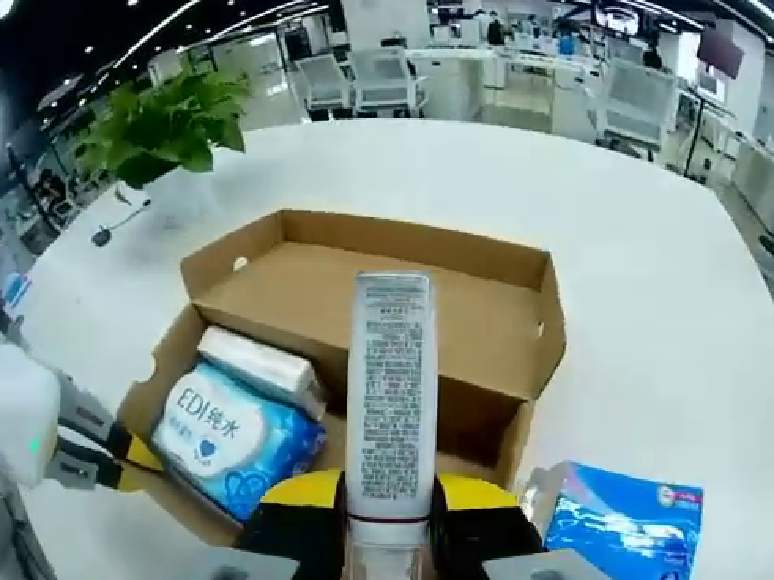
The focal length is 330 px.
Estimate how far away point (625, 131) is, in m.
1.347
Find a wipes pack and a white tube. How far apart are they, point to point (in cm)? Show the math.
Wipes pack: at (223, 435), depth ≈ 21.7 cm
White tube: at (390, 393), depth ≈ 9.9 cm
Offset in the image plane ≈ 13.2 cm
Depth offset = 21.7 - 9.9 = 11.8 cm
Straight-line distance = sqrt(offset in the image plane^2 + depth offset^2) = sqrt(13.2^2 + 11.8^2) = 17.7 cm
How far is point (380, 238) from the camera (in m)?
0.332
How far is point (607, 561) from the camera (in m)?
0.123
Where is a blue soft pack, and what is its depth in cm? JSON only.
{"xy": [628, 522], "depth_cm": 13.4}
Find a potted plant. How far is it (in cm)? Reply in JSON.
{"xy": [164, 122], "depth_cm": 40.2}
